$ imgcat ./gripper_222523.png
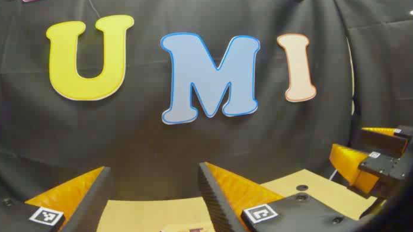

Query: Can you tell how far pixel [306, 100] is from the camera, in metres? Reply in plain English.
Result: The distance from the camera to pixel [306, 100] is 0.797m.
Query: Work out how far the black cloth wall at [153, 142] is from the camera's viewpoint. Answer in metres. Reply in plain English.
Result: The camera sees the black cloth wall at [153, 142] at a depth of 0.649m.
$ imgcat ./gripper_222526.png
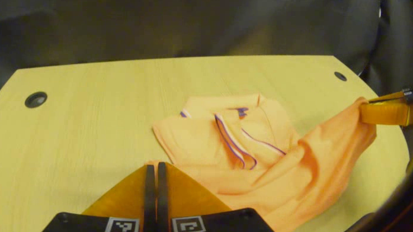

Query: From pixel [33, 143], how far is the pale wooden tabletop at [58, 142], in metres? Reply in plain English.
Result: From pixel [33, 143] to the pale wooden tabletop at [58, 142] it is 0.051m.
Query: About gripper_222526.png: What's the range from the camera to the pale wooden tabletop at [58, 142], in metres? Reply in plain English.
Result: In camera coordinates, the pale wooden tabletop at [58, 142] has a depth of 0.235m.
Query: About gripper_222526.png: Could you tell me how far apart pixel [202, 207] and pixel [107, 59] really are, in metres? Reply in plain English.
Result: Pixel [107, 59] lies at a distance from pixel [202, 207] of about 0.461m.
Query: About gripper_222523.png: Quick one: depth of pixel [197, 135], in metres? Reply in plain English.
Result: Measured from the camera, pixel [197, 135] is 0.685m away.
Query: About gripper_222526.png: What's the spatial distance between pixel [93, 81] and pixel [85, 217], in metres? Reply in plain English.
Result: The distance separating pixel [93, 81] and pixel [85, 217] is roughly 0.382m.
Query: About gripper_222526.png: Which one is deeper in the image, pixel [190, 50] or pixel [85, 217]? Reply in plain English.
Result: Looking at pixel [85, 217] and pixel [190, 50], the one further back is pixel [190, 50].
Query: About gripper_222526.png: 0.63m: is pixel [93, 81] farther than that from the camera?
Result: no
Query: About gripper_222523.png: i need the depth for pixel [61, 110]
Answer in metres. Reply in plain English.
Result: The camera's distance to pixel [61, 110] comes out to 0.525m.
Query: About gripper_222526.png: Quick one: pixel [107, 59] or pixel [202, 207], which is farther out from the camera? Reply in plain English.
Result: Of pixel [202, 207] and pixel [107, 59], the one sitting further away is pixel [107, 59].
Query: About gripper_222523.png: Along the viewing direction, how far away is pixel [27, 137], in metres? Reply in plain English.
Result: The distance from the camera to pixel [27, 137] is 0.490m.
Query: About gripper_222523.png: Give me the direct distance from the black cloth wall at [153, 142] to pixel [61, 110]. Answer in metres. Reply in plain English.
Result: The vector from the black cloth wall at [153, 142] to pixel [61, 110] has a length of 0.361m.
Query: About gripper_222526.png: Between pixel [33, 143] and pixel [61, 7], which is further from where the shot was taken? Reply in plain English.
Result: Depth comparison of pixel [61, 7] and pixel [33, 143]: the farther is pixel [61, 7].
